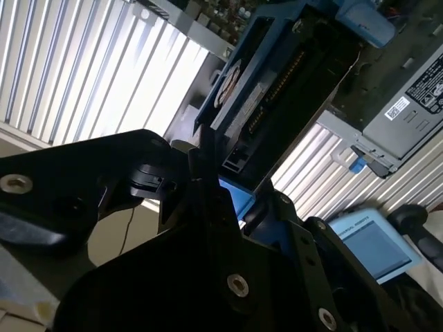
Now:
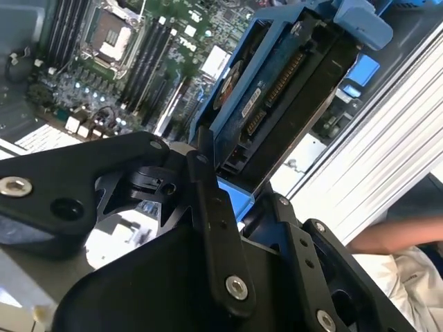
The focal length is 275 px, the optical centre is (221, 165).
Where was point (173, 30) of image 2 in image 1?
out of view
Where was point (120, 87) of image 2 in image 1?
out of view
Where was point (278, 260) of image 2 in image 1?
on the gripper
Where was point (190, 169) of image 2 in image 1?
on the gripper
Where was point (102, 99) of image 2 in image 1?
out of view
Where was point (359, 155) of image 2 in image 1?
out of view
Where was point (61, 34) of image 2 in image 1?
out of view
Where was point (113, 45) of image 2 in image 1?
out of view
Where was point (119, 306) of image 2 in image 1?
on the gripper
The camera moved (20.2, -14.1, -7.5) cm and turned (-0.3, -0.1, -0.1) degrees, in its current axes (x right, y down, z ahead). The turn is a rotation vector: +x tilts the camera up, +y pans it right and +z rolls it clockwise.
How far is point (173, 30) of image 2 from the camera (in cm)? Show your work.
Same point in image 1: out of view, so can't triangulate
Estimated depth ≈ 39.0 cm
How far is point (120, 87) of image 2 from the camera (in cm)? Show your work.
Same point in image 1: out of view, so can't triangulate
Estimated depth ≈ 43.0 cm
